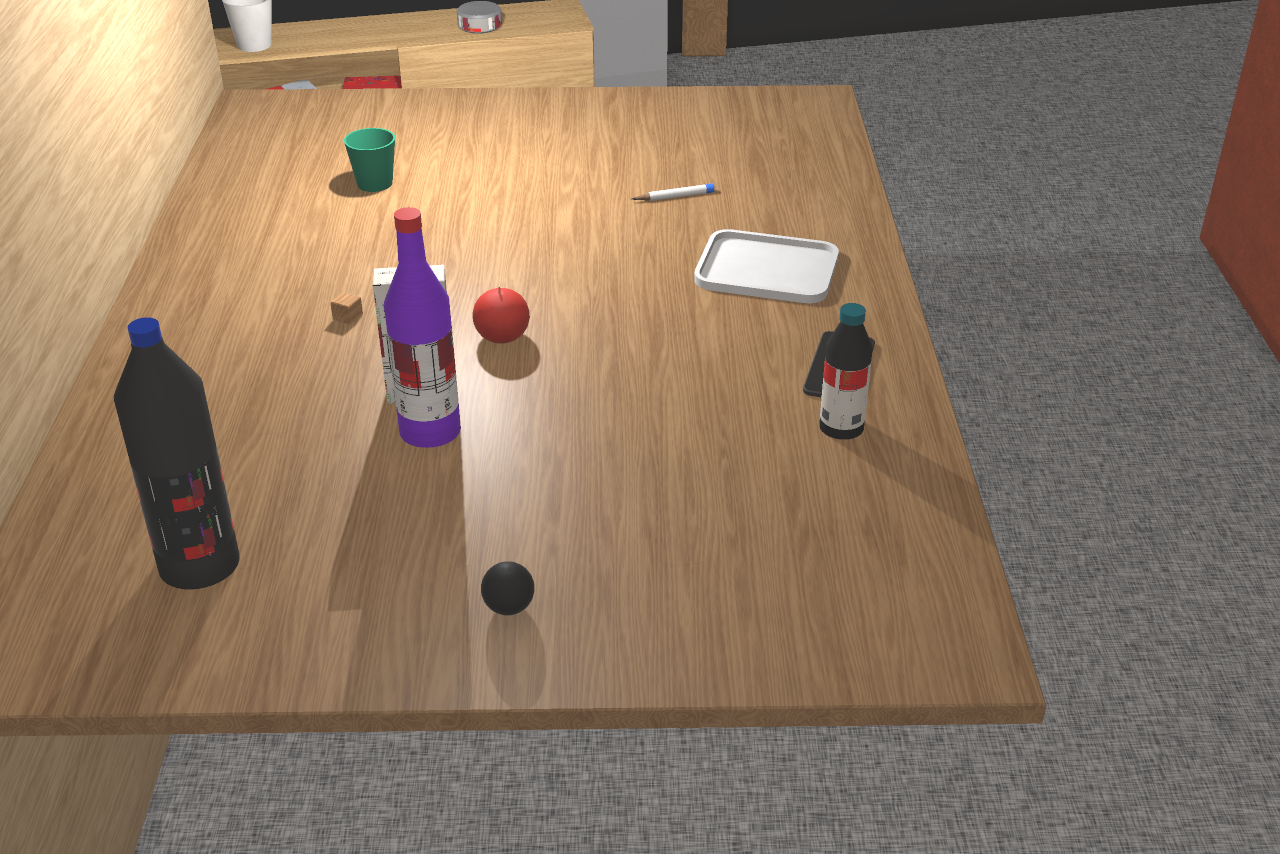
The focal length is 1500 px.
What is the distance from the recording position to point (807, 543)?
168.1cm

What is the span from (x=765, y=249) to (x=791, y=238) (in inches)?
1.68

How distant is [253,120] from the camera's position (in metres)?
2.57

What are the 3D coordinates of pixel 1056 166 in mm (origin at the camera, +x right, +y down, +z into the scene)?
(1086, -679, 3900)

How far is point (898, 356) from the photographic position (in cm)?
198.3

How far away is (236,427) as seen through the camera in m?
1.86

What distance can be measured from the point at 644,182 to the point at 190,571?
1.07 meters

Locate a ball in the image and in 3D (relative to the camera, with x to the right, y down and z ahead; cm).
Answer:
(507, 588), at (-13.8, 16.8, 155.2)

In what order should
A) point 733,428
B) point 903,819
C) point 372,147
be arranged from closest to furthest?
point 733,428 < point 903,819 < point 372,147

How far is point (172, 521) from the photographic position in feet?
5.13

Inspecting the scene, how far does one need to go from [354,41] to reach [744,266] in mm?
1064

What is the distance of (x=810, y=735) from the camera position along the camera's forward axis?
7.657 ft

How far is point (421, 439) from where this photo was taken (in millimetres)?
1817

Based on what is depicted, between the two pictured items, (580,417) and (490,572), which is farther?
(580,417)

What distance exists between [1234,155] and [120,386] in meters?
2.71

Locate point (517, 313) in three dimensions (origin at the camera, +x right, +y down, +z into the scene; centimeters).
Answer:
(-16.2, -15.0, 197.2)

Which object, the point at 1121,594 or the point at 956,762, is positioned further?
the point at 1121,594

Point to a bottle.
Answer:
(846,375)

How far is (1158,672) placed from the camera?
2441 mm
